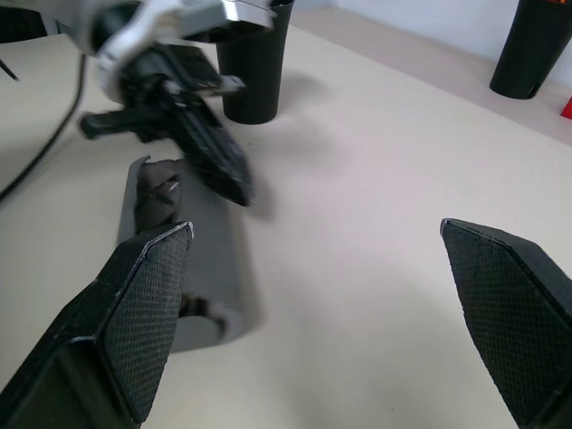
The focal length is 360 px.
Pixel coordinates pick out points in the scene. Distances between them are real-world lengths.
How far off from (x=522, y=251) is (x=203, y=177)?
0.190 m

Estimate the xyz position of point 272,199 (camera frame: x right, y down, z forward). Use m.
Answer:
(-0.010, -0.012, 0.287)

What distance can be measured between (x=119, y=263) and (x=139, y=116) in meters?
0.175

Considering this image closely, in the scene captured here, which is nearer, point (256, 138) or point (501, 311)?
point (501, 311)

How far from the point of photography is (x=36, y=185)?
287 millimetres

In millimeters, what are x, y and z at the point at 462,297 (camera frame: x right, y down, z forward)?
(45, 21, 90)

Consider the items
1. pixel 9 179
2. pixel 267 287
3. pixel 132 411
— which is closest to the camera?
pixel 132 411

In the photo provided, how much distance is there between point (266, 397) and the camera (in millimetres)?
174

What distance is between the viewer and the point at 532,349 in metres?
0.064

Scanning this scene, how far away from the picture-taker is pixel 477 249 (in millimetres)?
84

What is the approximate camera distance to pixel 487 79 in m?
0.517

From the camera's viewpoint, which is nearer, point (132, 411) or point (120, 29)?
point (132, 411)

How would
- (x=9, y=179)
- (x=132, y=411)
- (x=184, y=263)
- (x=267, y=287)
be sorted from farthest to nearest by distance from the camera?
1. (x=9, y=179)
2. (x=267, y=287)
3. (x=184, y=263)
4. (x=132, y=411)

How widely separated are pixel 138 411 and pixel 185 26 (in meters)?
0.205

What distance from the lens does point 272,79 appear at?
0.355m

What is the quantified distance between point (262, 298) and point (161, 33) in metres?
0.169

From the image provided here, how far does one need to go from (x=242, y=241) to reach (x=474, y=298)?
0.188m

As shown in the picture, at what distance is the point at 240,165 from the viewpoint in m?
0.230

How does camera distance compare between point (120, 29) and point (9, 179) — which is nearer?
point (120, 29)

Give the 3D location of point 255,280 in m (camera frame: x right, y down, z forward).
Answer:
(-0.019, 0.042, 0.230)

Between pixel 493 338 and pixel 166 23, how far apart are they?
0.219 m

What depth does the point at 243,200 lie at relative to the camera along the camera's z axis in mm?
225

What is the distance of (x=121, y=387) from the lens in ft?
0.199
